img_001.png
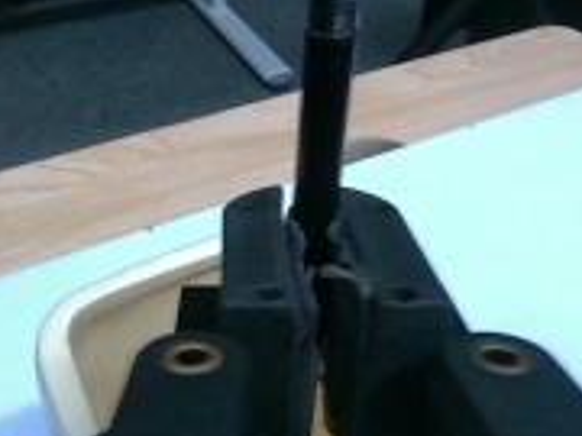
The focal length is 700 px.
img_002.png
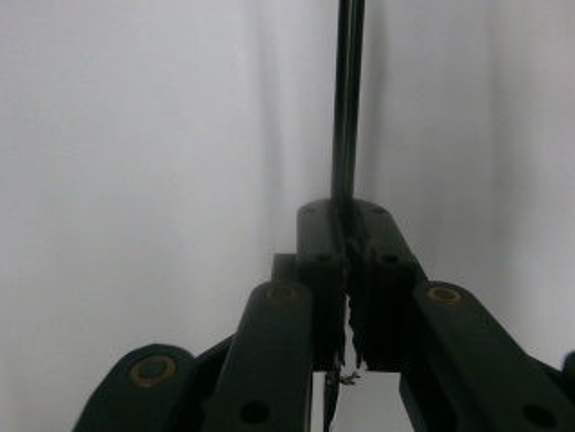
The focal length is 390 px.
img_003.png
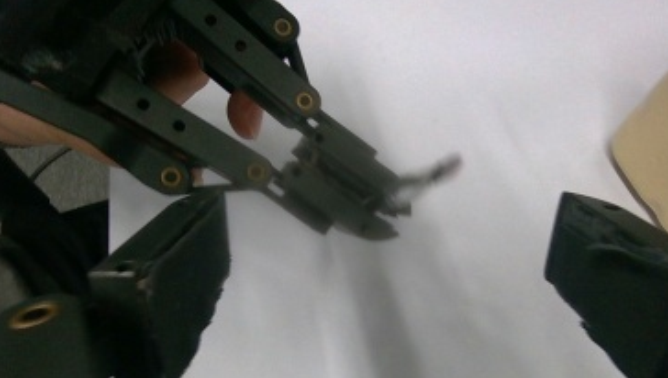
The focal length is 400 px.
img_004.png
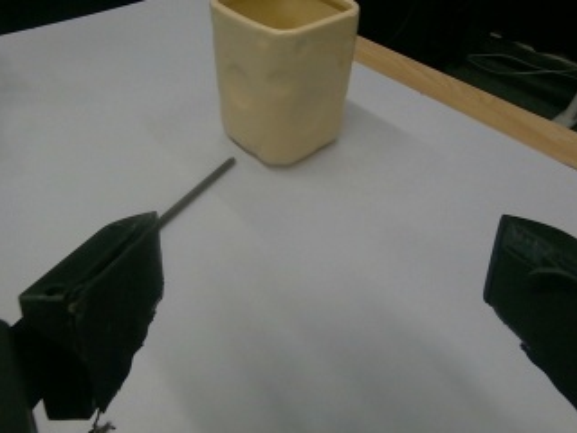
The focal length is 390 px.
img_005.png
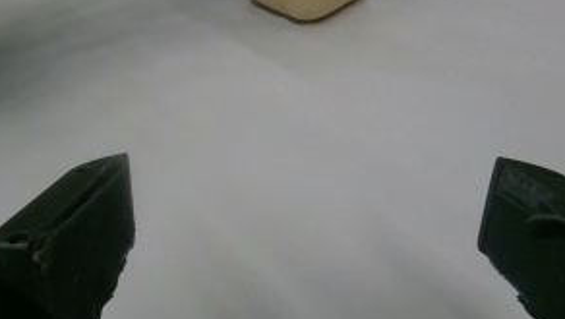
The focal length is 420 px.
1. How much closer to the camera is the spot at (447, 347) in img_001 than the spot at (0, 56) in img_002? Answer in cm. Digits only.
5.2
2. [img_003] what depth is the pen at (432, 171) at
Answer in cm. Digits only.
24.0
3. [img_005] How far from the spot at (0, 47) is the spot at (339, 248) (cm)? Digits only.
32.6
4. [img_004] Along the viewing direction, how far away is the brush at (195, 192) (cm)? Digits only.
29.2
